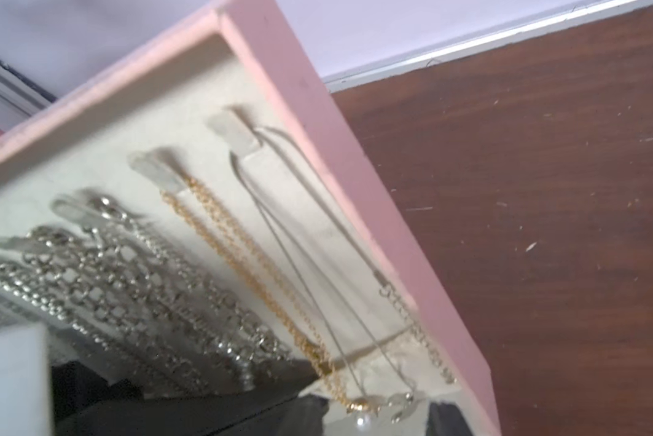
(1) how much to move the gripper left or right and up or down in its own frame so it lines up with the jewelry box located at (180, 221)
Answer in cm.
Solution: Left by 5.3 cm and up by 2.3 cm.
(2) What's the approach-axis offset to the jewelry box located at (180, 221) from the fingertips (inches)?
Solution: 1.6 in.
